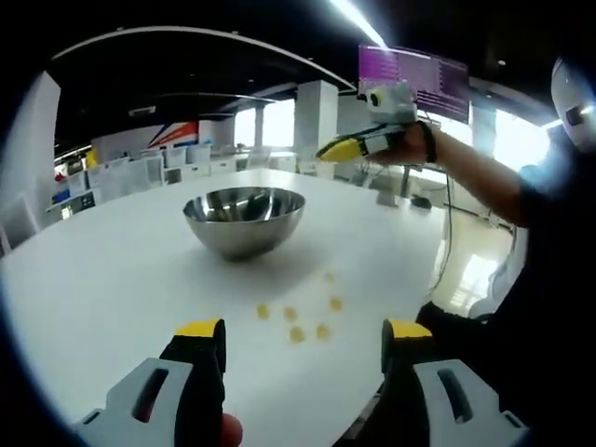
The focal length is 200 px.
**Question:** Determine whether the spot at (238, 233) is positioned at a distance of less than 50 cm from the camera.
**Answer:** Yes

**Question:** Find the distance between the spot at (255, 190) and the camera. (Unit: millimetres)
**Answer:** 387 mm

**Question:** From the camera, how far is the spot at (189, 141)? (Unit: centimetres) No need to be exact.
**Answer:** 588 cm

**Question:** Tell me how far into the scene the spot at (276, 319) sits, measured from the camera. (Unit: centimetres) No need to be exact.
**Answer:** 20 cm

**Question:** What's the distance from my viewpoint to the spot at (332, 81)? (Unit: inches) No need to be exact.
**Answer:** 149 in

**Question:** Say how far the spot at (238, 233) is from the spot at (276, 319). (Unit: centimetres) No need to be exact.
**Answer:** 11 cm

